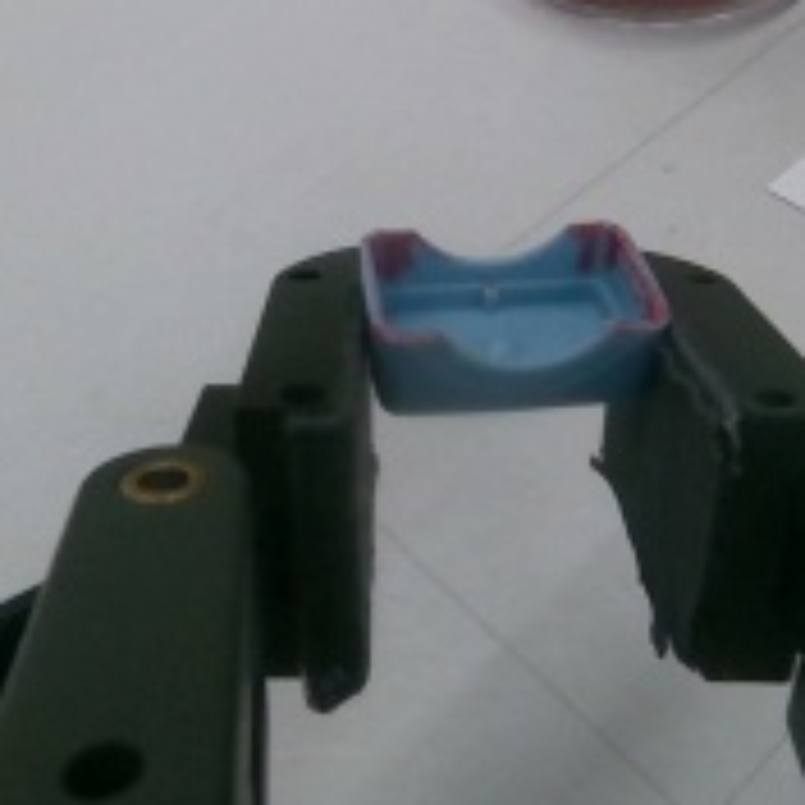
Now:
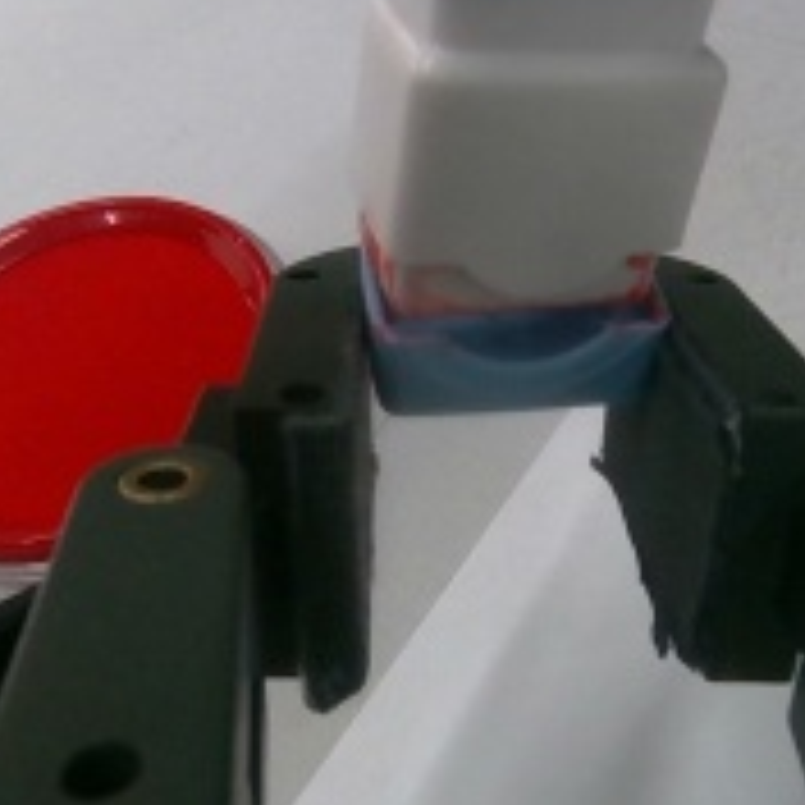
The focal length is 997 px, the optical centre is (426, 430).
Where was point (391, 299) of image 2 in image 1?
on the gripper
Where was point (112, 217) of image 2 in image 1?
out of view
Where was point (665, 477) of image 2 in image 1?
on the gripper
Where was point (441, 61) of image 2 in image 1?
out of view
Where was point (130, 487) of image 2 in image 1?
on the gripper
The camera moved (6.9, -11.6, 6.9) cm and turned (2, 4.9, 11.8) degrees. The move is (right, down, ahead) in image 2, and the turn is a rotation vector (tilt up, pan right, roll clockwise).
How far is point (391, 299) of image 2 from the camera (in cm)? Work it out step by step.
In image 1: it moves with the camera, so can't triangulate
Depth by eye: about 9.2 cm
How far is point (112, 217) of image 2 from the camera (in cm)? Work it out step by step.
In image 1: out of view, so can't triangulate
Depth by eye: about 18.8 cm
